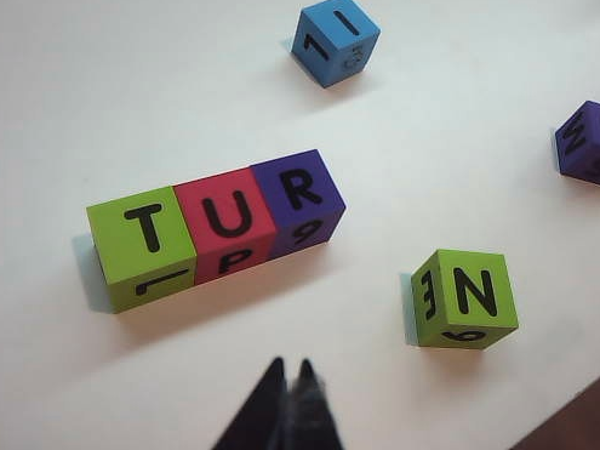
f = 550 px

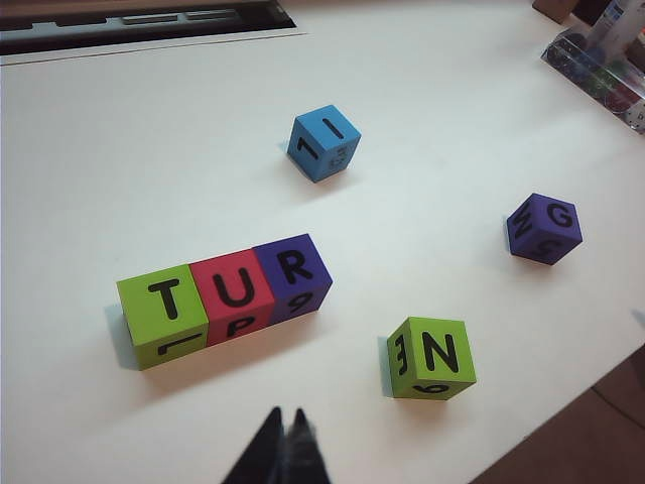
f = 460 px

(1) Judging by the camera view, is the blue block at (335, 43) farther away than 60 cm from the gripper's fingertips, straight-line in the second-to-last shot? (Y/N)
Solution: N
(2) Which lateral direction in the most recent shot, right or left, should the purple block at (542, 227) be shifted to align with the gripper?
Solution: left
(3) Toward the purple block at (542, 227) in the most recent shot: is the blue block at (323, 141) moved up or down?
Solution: down
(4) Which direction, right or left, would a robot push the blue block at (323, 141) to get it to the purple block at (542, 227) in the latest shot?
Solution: right
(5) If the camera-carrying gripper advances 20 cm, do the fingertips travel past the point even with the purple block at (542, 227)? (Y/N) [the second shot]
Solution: N
